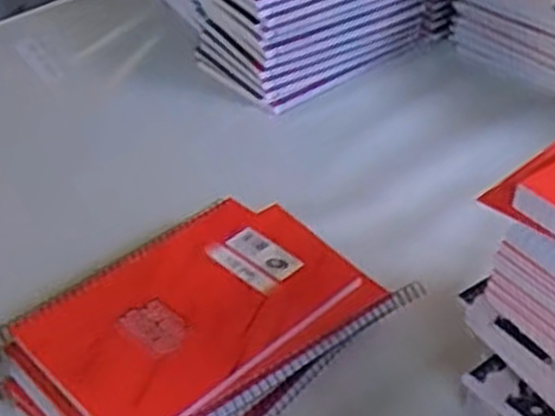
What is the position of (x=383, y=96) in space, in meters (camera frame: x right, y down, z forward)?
(0.114, -0.119, 0.877)

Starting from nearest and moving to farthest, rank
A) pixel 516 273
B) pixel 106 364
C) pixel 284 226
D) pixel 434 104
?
pixel 516 273, pixel 106 364, pixel 284 226, pixel 434 104

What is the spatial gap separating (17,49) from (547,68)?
68.1 cm

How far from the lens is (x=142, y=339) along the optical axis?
589mm

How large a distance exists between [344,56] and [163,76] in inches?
9.58

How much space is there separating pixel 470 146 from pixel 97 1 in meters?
0.60

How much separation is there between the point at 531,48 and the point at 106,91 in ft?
1.79

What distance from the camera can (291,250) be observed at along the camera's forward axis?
65.0 centimetres

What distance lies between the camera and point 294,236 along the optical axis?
668mm

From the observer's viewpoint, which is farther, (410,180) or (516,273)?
(410,180)

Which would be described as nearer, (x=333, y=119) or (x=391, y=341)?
(x=391, y=341)

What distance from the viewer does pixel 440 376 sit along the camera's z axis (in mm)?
570

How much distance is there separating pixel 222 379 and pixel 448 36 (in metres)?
0.55

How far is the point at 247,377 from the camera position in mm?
551

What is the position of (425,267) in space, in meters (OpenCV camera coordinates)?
(0.123, 0.049, 0.689)

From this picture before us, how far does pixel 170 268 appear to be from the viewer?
0.64m

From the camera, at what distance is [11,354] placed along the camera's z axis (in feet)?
1.98

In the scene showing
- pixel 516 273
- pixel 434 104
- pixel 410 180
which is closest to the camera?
pixel 516 273

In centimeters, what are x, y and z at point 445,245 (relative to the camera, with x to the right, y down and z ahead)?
(14.2, 3.2, 70.0)

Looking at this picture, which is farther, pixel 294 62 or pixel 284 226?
pixel 294 62

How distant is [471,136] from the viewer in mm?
786

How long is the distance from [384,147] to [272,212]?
165 mm

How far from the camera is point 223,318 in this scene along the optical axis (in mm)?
595
